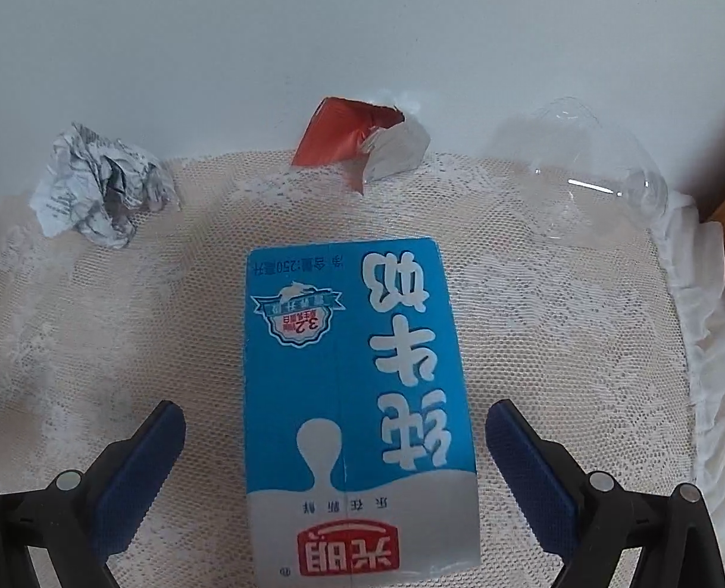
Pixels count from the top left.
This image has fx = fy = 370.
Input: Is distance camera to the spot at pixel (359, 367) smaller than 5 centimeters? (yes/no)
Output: no
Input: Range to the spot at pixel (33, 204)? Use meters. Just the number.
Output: 0.111
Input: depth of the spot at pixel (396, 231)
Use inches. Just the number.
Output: 6.7
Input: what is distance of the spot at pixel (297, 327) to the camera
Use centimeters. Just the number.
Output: 10.5
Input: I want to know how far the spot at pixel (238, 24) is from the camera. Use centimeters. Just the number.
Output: 12.5
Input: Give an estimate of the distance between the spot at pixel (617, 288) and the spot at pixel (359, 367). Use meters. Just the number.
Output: 0.155
